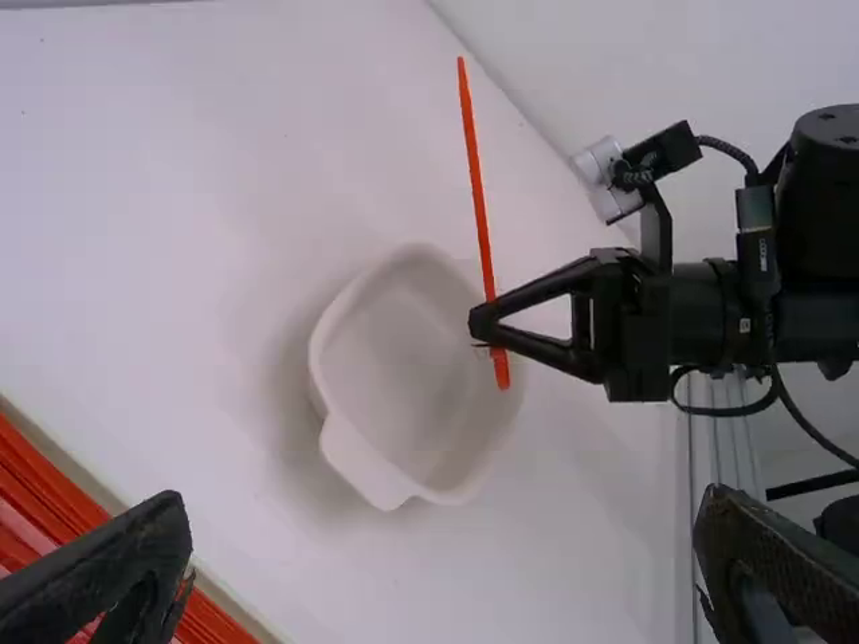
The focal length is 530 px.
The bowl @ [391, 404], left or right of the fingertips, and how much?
Left: 0.035 meters.
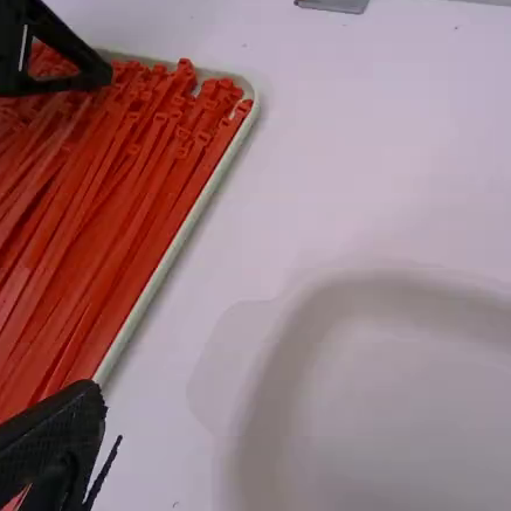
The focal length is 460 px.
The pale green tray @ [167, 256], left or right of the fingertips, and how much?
Left: 0.091 meters.
